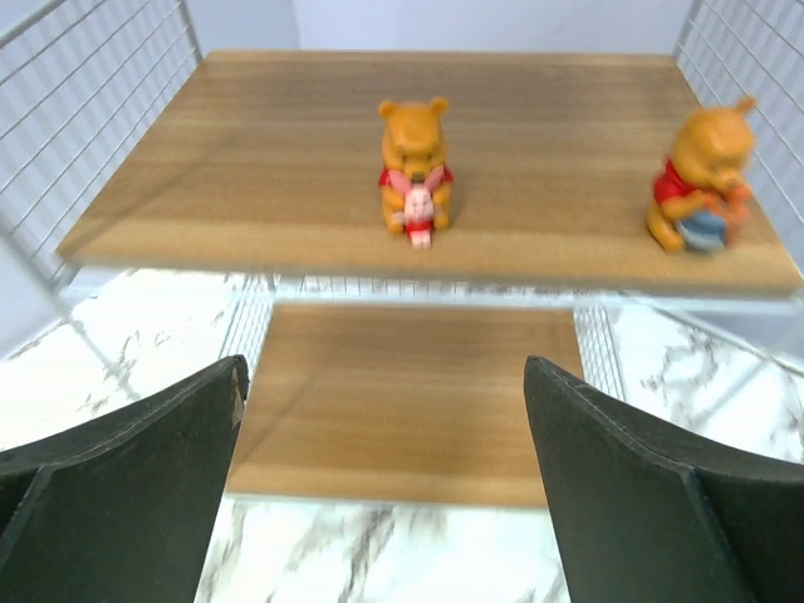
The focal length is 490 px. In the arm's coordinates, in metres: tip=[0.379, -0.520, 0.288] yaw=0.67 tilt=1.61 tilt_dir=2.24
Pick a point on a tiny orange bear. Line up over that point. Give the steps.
Tiny orange bear: at (696, 212)
Going straight down, the gripper lands at: (401, 583)
Offset right in the image ≈ 0.110 m
Offset up in the image ≈ 0.055 m
Image right, in the arm's axes = (cos(yaw), sin(yaw)) = (cos(0.67), sin(0.67)) = (0.784, 0.621)
Image up, in the arm's axes = (-sin(yaw), cos(yaw)) = (-0.621, 0.784)
Move = offset right × image right + offset up × image up = 0.110 × (0.784, 0.621) + 0.055 × (-0.621, 0.784) = (0.052, 0.111) m
New position = tip + move = (0.379, -0.520) + (0.052, 0.111) = (0.431, -0.409) m
Length of the move = √(0.052² + 0.111²) = 0.123 m
Lined up before the move (within 0.02 m)? 0.123 ≥ 0.02, so no
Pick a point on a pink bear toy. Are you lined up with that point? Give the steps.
Pink bear toy: at (420, 210)
Going straight down, the gripper lands at: (401, 583)
Offset right in the image ≈ 0.012 m
Offset up in the image ≈ 0.065 m
Image right, in the arm's axes = (cos(yaw), sin(yaw)) = (cos(0.67), sin(0.67)) = (0.784, 0.621)
Image up, in the arm's axes = (-sin(yaw), cos(yaw)) = (-0.621, 0.784)
Move = offset right × image right + offset up × image up = 0.012 × (0.784, 0.621) + 0.065 × (-0.621, 0.784) = (-0.031, 0.058) m
New position = tip + move = (0.379, -0.520) + (-0.031, 0.058) = (0.348, -0.462) m
Length of the move = √((-0.031)² + 0.058²) = 0.066 m
Lined up (within 0.02 m)? 0.066 ≥ 0.02, so no
